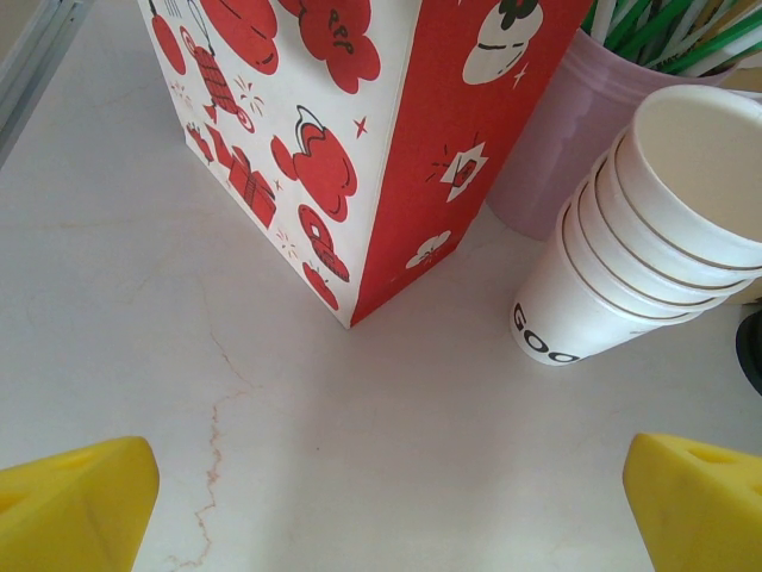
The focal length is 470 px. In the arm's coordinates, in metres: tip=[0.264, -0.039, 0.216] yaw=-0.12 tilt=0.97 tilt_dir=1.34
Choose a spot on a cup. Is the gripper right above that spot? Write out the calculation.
Cup: pixel (688, 155)
Where the gripper would land: (338, 517)
Offset right in the image ≈ 0.145 m
Offset up in the image ≈ 0.137 m
Image right, in the arm's axes = (cos(yaw), sin(yaw)) = (cos(-0.12), sin(-0.12)) = (0.993, -0.120)
Image up, in the arm's axes = (-sin(yaw), cos(yaw)) = (0.120, 0.993)
Move = offset right · image right + offset up · image up = 0.145 · (0.993, -0.120) + 0.137 · (0.120, 0.993) = (0.160, 0.119) m
Target = tip + move = (0.264, -0.039) + (0.160, 0.119) = (0.424, 0.080) m
Length of the move = √(0.160² + 0.119²) = 0.199 m
Lined up (within 0.02 m)? 0.199 ≥ 0.02, so no
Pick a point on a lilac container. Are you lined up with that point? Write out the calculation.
Lilac container: pixel (593, 94)
Where the gripper would land: (338, 517)
Offset right in the image ≈ 0.130 m
Offset up in the image ≈ 0.207 m
Image right, in the arm's axes = (cos(yaw), sin(yaw)) = (cos(-0.12), sin(-0.12)) = (0.993, -0.120)
Image up, in the arm's axes = (-sin(yaw), cos(yaw)) = (0.120, 0.993)
Move = offset right · image right + offset up · image up = 0.130 · (0.993, -0.120) + 0.207 · (0.120, 0.993) = (0.154, 0.190) m
Target = tip + move = (0.264, -0.039) + (0.154, 0.190) = (0.418, 0.151) m
Length of the move = √(0.154² + 0.190²) = 0.245 m
Lined up (within 0.02 m)? 0.245 ≥ 0.02, so no
